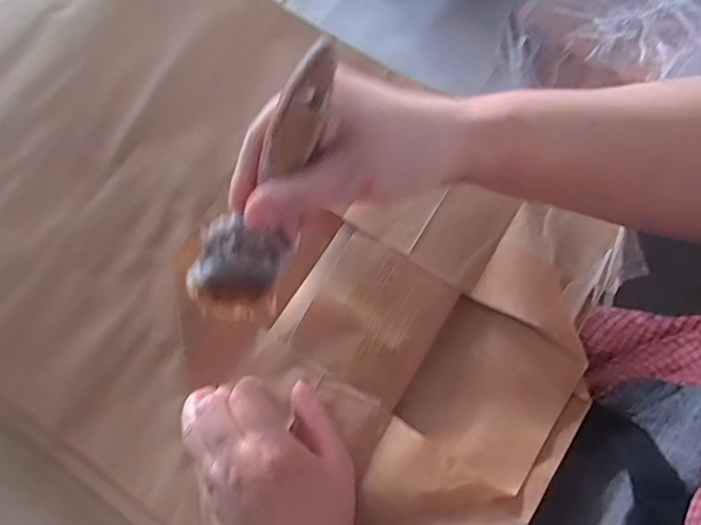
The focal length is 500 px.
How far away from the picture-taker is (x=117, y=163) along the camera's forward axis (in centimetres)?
36.4

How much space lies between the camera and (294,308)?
338 mm

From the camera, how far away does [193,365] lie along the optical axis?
0.334 meters

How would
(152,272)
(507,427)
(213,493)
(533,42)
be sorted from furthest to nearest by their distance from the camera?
(533,42) → (152,272) → (507,427) → (213,493)

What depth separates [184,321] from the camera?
0.341 metres

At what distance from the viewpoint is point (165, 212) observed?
0.361m

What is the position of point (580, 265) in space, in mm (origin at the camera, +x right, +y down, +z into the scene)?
(168, 2, 376)

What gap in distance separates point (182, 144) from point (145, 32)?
97mm

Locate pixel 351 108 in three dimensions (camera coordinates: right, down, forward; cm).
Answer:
(0.0, -7.0, 23.0)

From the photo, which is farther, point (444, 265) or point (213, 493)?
point (444, 265)

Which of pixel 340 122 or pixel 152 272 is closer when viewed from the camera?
pixel 340 122

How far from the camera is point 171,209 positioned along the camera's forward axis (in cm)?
36.2

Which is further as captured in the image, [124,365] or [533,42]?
[533,42]

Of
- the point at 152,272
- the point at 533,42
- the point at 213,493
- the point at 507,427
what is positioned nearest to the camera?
the point at 213,493

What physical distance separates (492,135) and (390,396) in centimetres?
17.1

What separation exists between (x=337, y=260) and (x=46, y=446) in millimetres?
228

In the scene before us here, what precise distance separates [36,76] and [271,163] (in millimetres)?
249

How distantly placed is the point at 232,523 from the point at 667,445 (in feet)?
0.856

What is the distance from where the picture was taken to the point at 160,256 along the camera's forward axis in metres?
0.350

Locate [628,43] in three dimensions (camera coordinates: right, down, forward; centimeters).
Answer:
(19.3, -15.3, 36.1)

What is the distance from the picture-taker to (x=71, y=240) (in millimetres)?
343

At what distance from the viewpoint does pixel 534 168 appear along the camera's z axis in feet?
0.856

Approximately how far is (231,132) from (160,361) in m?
0.177
